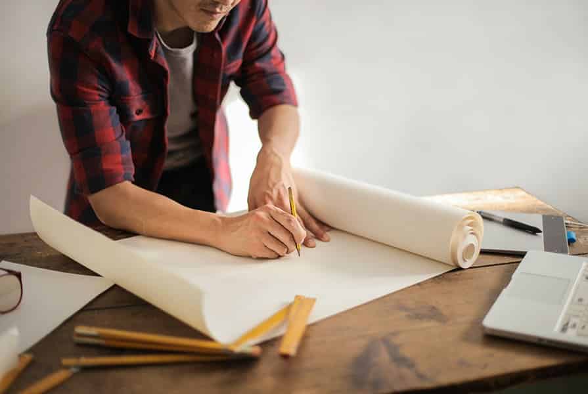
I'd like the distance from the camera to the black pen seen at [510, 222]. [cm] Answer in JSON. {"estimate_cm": 153.1}
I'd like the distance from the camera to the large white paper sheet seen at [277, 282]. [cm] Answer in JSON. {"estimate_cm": 137.6}
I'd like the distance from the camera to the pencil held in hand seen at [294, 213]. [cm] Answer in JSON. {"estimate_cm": 153.1}
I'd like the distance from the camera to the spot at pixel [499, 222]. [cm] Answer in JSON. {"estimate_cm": 154.7}
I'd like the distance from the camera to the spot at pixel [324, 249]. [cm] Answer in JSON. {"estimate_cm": 149.5}
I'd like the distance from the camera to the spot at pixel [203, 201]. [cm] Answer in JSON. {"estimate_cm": 197.8}
